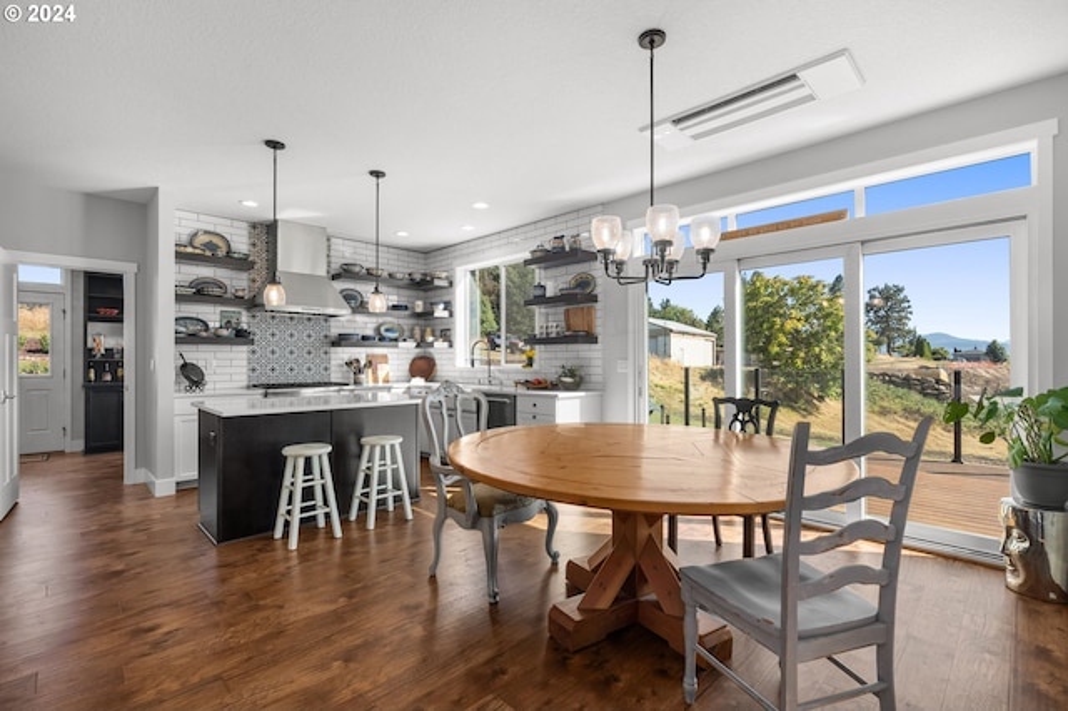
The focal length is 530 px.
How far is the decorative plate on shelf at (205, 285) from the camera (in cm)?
523.4
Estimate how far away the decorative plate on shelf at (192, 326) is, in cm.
514.5
